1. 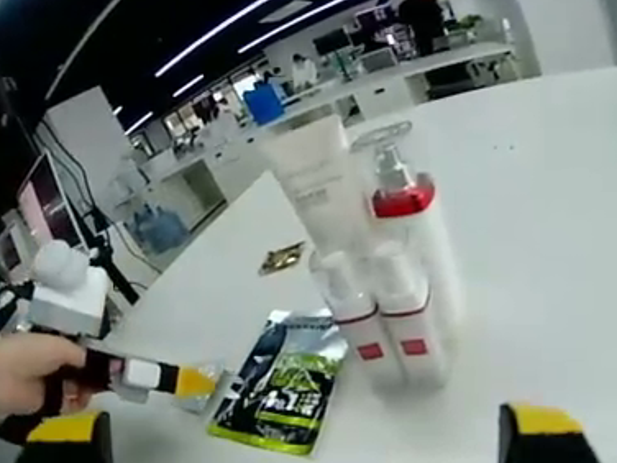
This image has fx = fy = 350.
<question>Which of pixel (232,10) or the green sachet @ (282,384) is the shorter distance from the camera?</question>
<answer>The green sachet @ (282,384) is closer.</answer>
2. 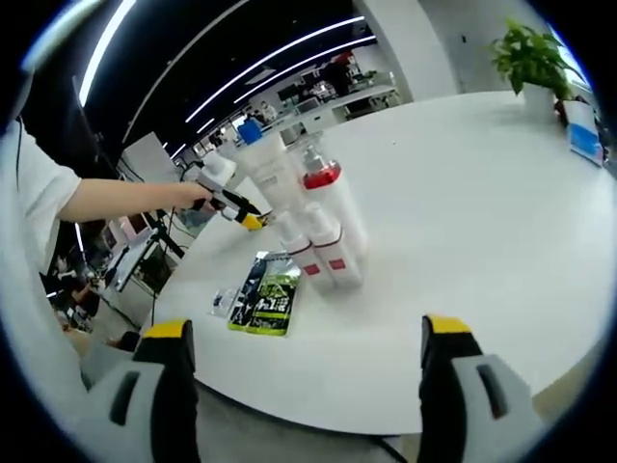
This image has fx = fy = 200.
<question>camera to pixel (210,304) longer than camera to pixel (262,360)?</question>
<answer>yes</answer>
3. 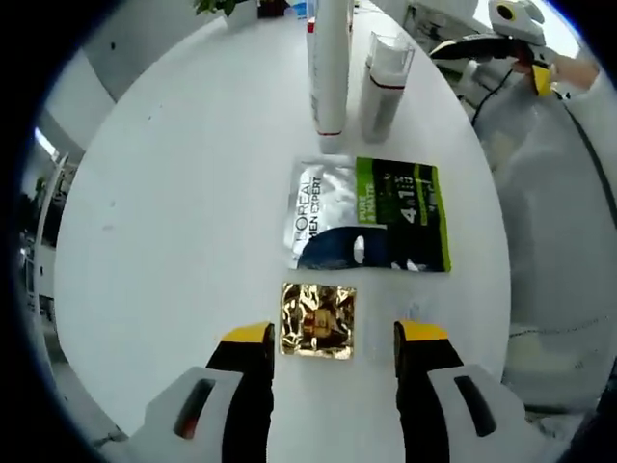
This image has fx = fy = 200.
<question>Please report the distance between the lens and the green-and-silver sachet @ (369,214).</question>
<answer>Depth: 18 cm.</answer>
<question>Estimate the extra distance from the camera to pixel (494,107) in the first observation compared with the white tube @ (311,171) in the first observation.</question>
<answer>by 49 cm</answer>
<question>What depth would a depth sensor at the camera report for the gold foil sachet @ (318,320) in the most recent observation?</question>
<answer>Its depth is about 16 cm.</answer>
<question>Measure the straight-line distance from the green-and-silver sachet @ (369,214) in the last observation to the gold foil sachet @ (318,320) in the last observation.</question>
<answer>10 cm or so.</answer>
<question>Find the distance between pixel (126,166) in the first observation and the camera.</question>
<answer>I'd estimate 375 cm.</answer>
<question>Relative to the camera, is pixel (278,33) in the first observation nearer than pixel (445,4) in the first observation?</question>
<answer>no</answer>
